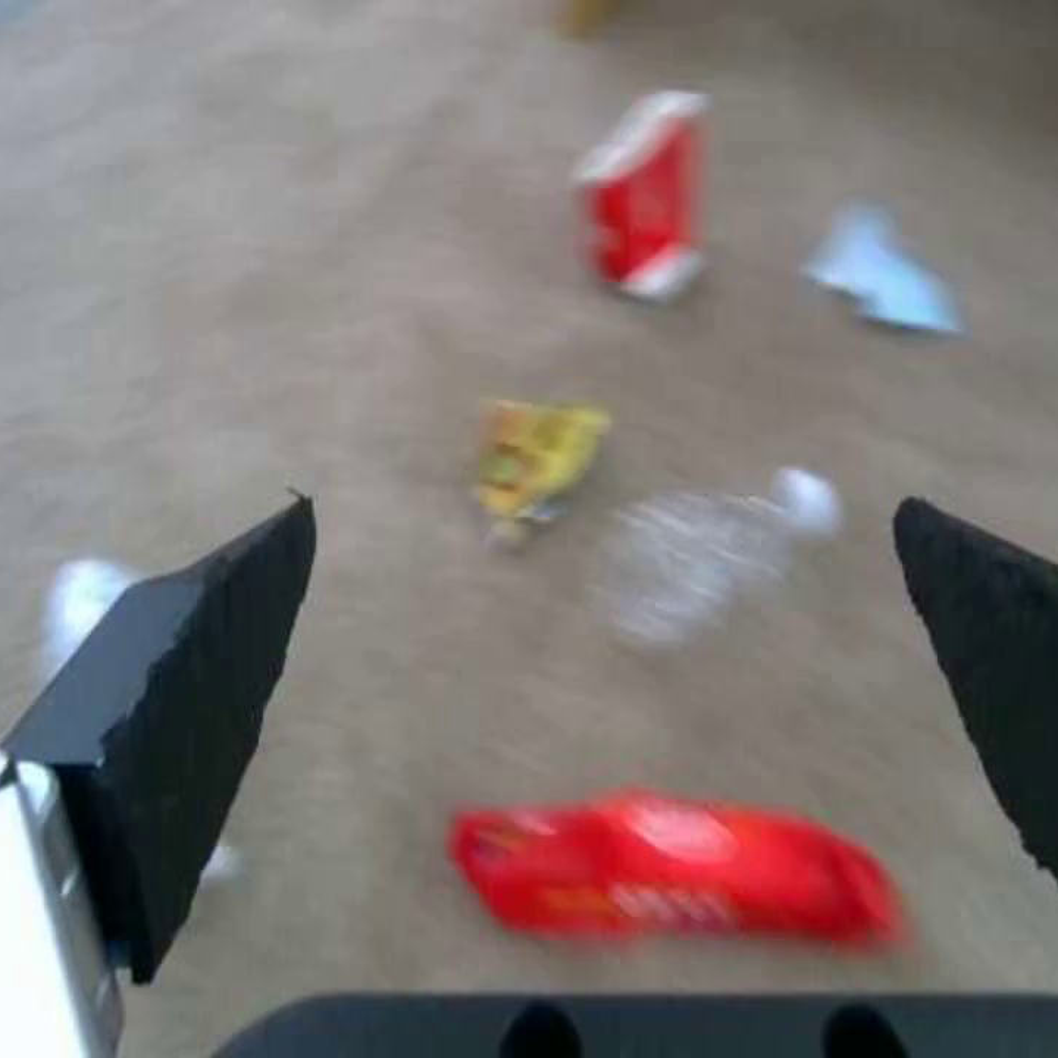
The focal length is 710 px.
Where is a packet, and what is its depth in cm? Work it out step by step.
Pixel: (676, 866)
Edge pixels: (453, 861), (890, 877)
Apparent span = sqrt((890 - 453)^2 + (877 - 861)^2) = 437 px
Actual span ≈ 21.1 cm
Distance from the camera = focal length * actual span / apparent span = 710 * 21.1 / 437 = 34.3 cm
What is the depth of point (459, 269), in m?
0.602
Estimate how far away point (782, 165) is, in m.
0.732
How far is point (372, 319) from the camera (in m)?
0.561
